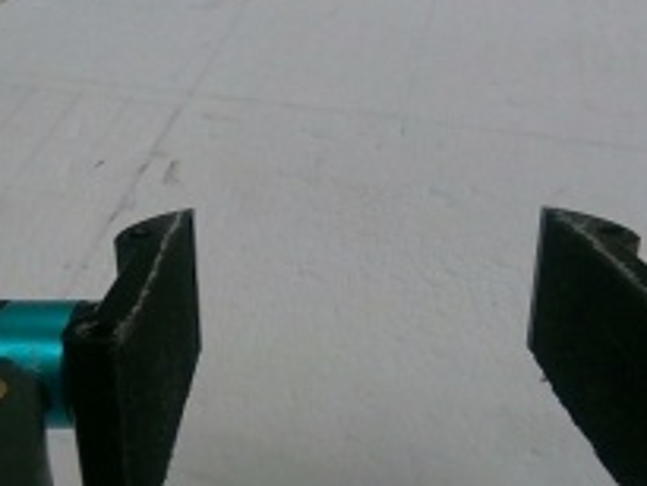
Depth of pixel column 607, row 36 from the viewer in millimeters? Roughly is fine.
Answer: 249 millimeters
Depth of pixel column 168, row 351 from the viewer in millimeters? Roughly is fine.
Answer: 86 millimeters
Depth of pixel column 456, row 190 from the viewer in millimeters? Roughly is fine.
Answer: 203 millimeters
